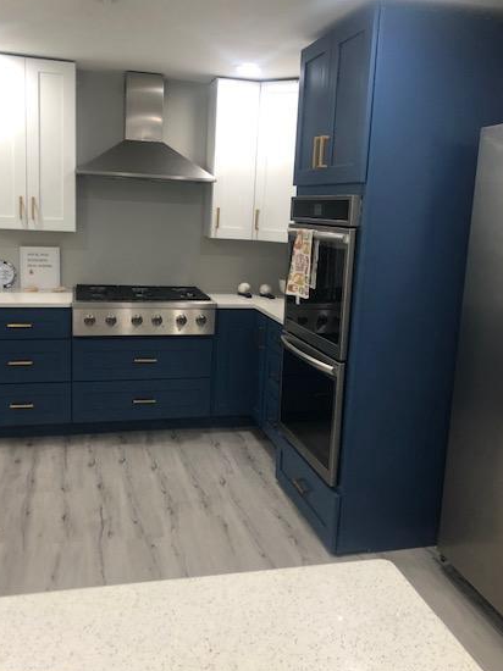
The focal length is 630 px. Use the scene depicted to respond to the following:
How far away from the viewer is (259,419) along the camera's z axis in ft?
13.5

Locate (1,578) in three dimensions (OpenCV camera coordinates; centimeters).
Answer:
(-100, 98, 254)

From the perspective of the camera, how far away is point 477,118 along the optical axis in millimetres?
2519

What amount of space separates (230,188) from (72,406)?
1727 millimetres

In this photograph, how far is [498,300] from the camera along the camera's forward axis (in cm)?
231

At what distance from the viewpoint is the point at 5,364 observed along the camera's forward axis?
374 centimetres

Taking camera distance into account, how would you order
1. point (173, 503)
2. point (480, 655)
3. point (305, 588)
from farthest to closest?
point (173, 503)
point (480, 655)
point (305, 588)

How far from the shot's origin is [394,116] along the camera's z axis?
244cm

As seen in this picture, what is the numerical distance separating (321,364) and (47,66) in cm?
254

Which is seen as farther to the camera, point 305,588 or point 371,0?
point 371,0

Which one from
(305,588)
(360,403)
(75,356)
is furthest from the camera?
(75,356)

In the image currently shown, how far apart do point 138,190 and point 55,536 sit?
7.85 feet

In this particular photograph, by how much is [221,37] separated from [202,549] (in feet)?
8.04

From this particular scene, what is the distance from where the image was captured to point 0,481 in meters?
3.37

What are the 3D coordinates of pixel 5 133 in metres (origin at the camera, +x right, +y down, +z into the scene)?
(-1.49, -1.22, 3.80)

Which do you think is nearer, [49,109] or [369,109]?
[369,109]

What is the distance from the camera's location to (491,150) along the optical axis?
234 centimetres

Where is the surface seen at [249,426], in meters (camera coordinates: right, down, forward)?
(-0.01, 0.63, 4.38)

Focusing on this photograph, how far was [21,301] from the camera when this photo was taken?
3.73 metres

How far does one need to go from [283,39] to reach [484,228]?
4.80 feet

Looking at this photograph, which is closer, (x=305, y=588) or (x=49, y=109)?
(x=305, y=588)

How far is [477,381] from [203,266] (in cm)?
252

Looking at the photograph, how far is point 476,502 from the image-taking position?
2470 millimetres
